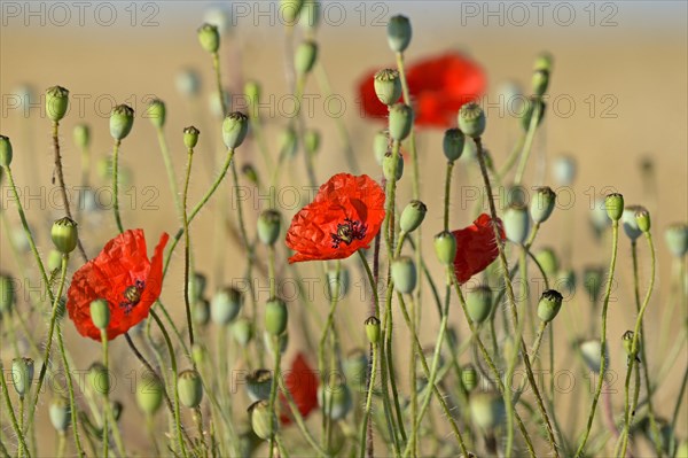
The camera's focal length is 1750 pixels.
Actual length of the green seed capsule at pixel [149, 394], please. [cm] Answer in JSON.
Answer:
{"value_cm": 1.5}
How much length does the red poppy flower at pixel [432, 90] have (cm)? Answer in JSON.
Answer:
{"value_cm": 7.3}
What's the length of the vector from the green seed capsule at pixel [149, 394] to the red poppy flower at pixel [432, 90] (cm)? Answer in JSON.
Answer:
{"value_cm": 44.7}
